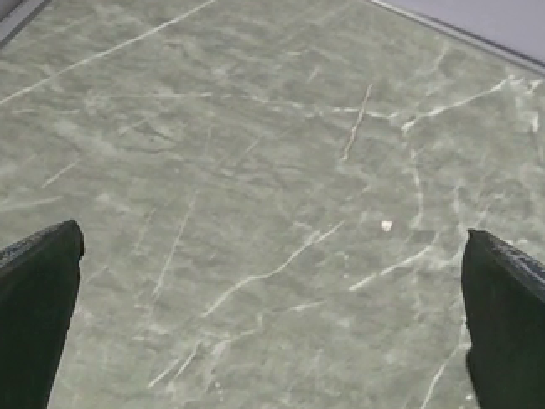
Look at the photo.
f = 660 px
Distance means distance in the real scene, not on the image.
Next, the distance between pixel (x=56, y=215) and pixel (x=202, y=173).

4.2 in

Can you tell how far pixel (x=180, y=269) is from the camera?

16.9 in

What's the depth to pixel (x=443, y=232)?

19.9 in

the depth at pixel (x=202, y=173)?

19.0 in

